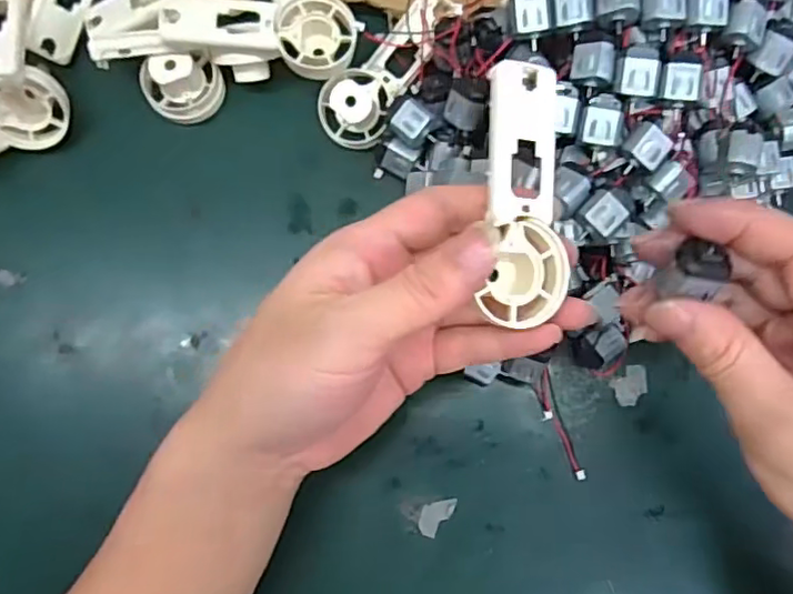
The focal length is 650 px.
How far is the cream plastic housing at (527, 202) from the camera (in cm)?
24.1
